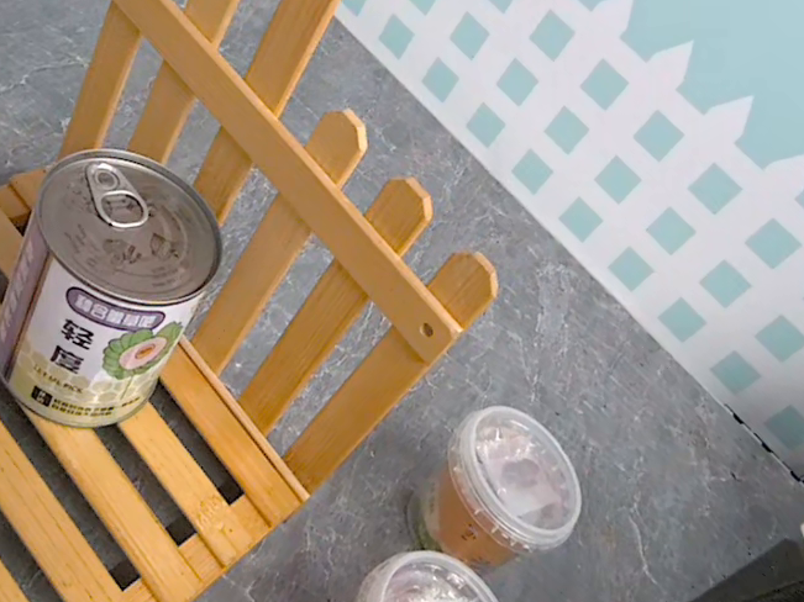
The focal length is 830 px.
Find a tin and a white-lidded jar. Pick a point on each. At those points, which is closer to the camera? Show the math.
Tin: at (117, 260), depth ≈ 31.0 cm
White-lidded jar: at (497, 507), depth ≈ 37.8 cm
Comparison: 31.0 < 37.8
Closer to the camera: tin
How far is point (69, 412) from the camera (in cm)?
34.4
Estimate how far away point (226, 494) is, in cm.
38.4
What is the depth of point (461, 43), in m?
0.763
